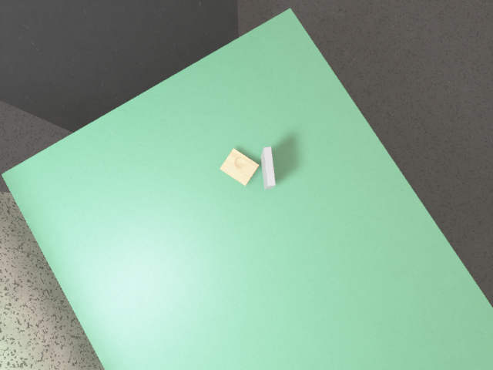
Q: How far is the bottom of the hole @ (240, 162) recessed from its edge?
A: around 6 mm
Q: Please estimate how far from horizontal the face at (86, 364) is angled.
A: around 90°
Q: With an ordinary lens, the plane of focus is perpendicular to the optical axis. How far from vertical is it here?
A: around 85°
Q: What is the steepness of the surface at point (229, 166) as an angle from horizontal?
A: around 0°
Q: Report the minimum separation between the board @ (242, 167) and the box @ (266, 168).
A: around 6 mm
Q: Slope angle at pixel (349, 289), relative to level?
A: around 0°
